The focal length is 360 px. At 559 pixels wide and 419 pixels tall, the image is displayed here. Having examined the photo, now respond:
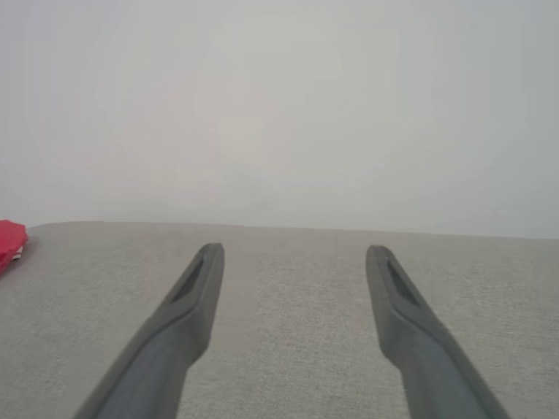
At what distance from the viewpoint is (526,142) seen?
1.584 ft

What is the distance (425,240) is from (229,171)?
35.4 centimetres

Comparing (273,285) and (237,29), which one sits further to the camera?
(237,29)

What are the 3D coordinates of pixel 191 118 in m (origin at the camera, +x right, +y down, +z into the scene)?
(-0.148, -0.152, 0.604)

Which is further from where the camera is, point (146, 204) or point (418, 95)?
point (146, 204)

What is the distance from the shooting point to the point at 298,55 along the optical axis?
51.4 centimetres

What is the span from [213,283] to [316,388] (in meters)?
0.185

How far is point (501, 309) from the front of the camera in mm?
284

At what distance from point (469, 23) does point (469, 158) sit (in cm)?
18.2

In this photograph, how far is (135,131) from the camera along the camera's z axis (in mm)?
642

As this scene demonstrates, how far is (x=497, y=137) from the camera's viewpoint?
491 mm

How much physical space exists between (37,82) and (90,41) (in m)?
0.149

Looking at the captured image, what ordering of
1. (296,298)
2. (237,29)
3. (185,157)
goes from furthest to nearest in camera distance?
(185,157) > (237,29) > (296,298)

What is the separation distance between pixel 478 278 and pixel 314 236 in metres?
0.182

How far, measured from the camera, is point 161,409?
71mm

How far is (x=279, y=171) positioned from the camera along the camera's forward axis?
23.95 inches

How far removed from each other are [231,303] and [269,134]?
32.4cm

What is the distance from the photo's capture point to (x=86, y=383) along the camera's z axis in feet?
0.918

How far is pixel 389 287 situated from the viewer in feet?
0.294

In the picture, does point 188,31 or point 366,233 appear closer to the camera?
point 366,233

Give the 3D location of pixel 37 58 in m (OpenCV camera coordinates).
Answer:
(-0.424, -0.265, 0.624)

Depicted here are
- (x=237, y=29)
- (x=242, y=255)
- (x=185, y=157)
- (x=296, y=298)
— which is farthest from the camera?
(x=185, y=157)

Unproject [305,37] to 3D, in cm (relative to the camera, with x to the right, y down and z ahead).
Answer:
(3.6, -24.3, 49.9)
